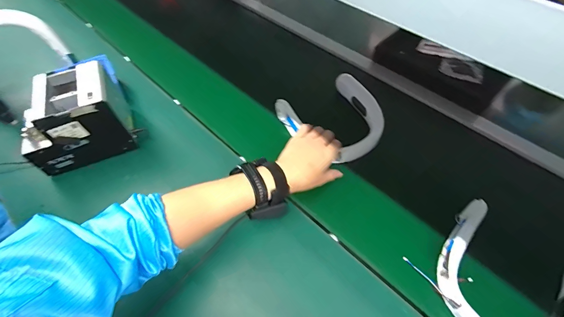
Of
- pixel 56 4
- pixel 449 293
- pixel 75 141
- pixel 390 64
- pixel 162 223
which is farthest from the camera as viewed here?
pixel 56 4

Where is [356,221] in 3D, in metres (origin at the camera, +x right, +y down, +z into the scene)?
(0.161, 0.136, 0.653)

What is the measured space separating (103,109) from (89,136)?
0.219ft

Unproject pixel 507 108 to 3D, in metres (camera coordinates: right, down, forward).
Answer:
(1.077, -0.239, 1.440)

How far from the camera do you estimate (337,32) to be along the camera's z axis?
2.239 meters

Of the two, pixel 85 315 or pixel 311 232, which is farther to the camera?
pixel 311 232

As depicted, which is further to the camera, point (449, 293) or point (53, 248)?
point (449, 293)

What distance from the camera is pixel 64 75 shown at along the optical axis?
0.599 meters

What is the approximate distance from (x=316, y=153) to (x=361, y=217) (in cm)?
21.2

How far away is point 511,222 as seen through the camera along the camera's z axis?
696 millimetres

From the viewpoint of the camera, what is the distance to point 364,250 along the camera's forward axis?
625 mm

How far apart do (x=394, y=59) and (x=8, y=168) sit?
37.98 inches

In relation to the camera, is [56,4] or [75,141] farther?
[56,4]

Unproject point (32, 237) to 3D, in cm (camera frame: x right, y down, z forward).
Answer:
(-25.1, 8.0, 30.4)

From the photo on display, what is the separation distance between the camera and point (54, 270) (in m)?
0.294

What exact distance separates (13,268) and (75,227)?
0.066 m

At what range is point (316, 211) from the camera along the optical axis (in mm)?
676

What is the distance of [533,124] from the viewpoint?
1.359 meters

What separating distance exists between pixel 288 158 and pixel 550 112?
1.390 metres

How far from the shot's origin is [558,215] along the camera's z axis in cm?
63.3

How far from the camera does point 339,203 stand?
67.2cm

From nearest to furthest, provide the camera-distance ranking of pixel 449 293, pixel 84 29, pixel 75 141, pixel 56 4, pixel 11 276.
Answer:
1. pixel 11 276
2. pixel 449 293
3. pixel 75 141
4. pixel 84 29
5. pixel 56 4

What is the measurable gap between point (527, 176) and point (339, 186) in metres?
0.451
